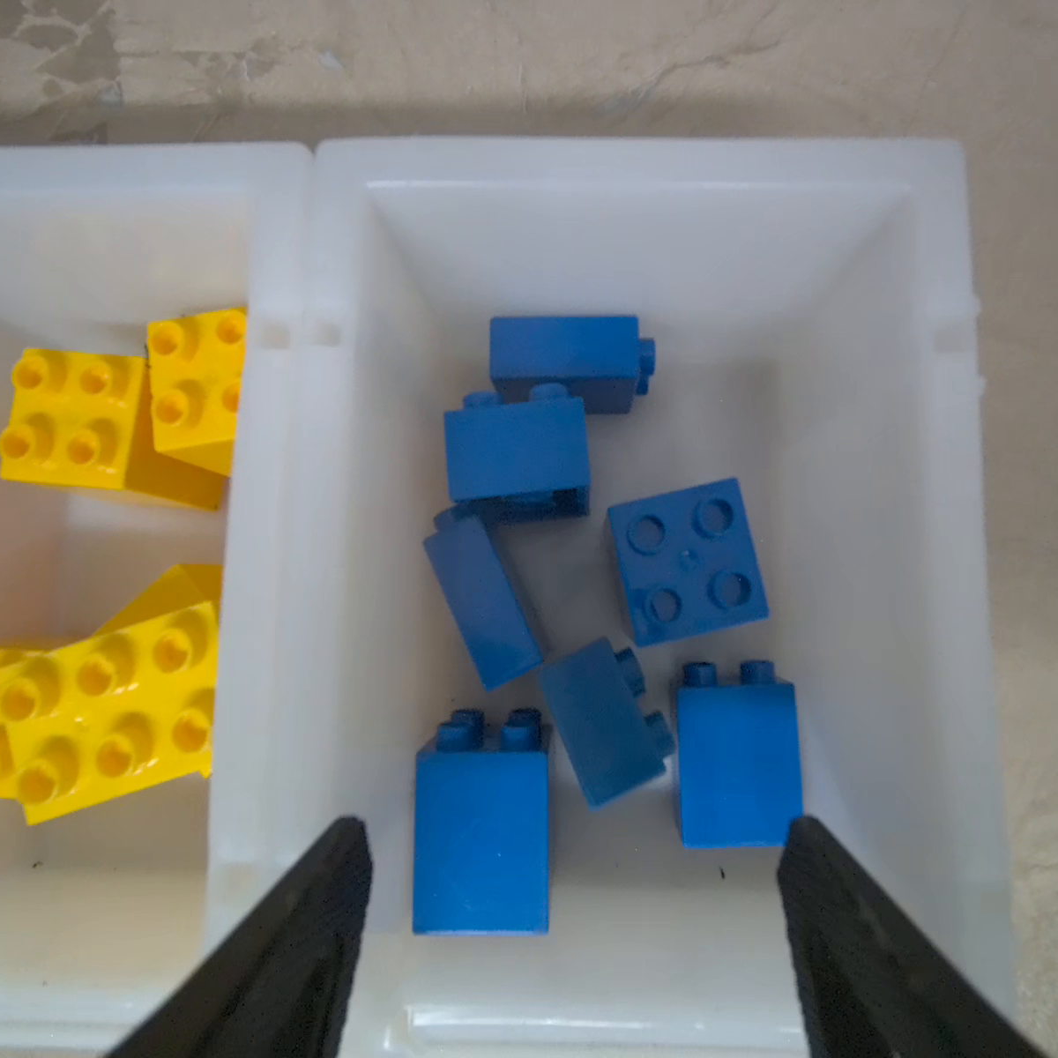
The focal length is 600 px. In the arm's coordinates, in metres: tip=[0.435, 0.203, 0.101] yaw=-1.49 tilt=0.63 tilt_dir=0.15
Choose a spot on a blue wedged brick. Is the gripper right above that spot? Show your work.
Blue wedged brick: at (500, 629)
Going straight down, the gripper lands at: (579, 788)
Error right in the picture ~ -0.019 m
Error up in the picture ~ 0.034 m
Picture right, in the arm's axes = (cos(yaw), sin(yaw)) = (cos(-1.49), sin(-1.49)) = (0.081, -0.997)
Picture up, in the arm's axes = (-sin(yaw), cos(yaw)) = (0.997, 0.081)
Move = error right * picture right + error up * picture up = -0.019 * (0.081, -0.997) + 0.034 * (0.997, 0.081) = (0.032, 0.022) m
New position = tip + move = (0.435, 0.203) + (0.032, 0.022) = (0.467, 0.225) m
Distance to move = sqrt(0.032**2 + 0.022**2) = 0.039 m
Lined up (within 0.02 m)? 0.039 >= 0.02, so no
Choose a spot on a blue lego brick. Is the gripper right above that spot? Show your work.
Blue lego brick: at (482, 780)
Going straight down, the gripper lands at: (579, 788)
Error right in the picture ~ -0.023 m
Error up in the picture ~ 0.001 m
Picture right, in the arm's axes = (cos(yaw), sin(yaw)) = (cos(-1.49), sin(-1.49)) = (0.081, -0.997)
Picture up, in the arm's axes = (-sin(yaw), cos(yaw)) = (0.997, 0.081)
Move = error right * picture right + error up * picture up = -0.023 * (0.081, -0.997) + 0.001 * (0.997, 0.081) = (-0.001, 0.023) m
New position = tip + move = (0.435, 0.203) + (-0.001, 0.023) = (0.434, 0.226) m
Distance to move = sqrt((-0.001)**2 + 0.023**2) = 0.023 m
Lined up (within 0.02 m)? 0.023 >= 0.02, so no
